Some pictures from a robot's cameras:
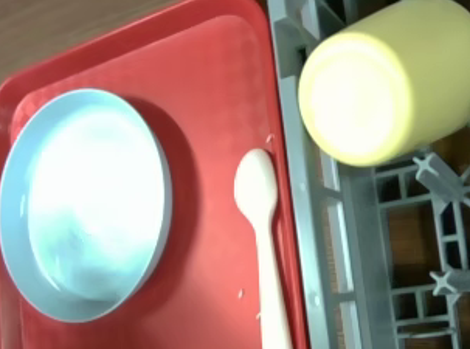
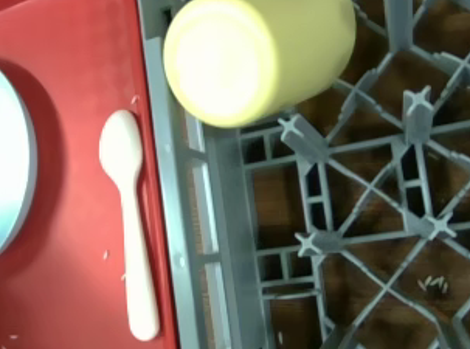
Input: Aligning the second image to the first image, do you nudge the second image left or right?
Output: right
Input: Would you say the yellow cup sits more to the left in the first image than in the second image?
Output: no
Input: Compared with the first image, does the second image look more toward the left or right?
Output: right
